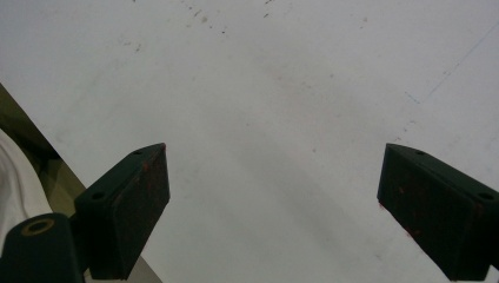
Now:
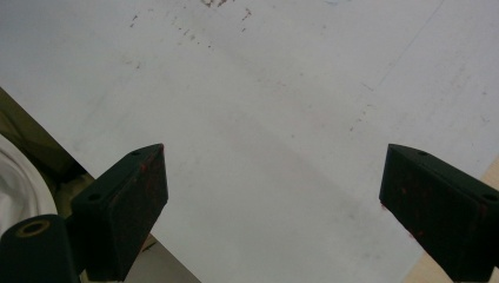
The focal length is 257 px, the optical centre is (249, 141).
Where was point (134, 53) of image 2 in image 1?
[135, 33]
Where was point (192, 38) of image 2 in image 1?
[204, 20]
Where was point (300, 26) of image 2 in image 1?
[336, 16]
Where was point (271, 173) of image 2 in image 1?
[283, 193]
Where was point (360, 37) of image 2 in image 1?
[409, 35]
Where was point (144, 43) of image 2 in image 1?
[147, 21]
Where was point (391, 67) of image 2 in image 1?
[445, 77]
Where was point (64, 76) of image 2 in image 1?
[52, 52]
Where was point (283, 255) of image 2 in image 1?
out of view
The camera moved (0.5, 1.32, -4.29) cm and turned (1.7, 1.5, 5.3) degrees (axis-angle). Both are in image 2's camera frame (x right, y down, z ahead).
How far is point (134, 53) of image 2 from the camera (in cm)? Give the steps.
Match in image 1: (135, 33)
Lens distortion: small
With the camera's turn undone = (135, 33) rotated by (-1.7, -1.5, -5.3) degrees = (119, 52)
Shift in x = 119 - 134 = -15 px
Pixels from centre = 119 - 249 = -130 px
Depth = (focal length · move right - pixels from centre · move ahead) / shift = (257 · 0.5 - (-130) · (-4.29)) / (-15) = (128.5 - 557.7) / (-15) = -429.2 / (-15) = 28.6 cm
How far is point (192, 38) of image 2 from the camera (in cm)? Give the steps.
Match in image 1: (204, 20)
Lens distortion: small
With the camera's turn undone = (204, 20) rotated by (-1.7, -1.5, -5.3) degrees = (187, 33)
Shift in x = 187 - 192 = -5 px, too small to triangulate
Estimated depth ≈ 27.3 cm
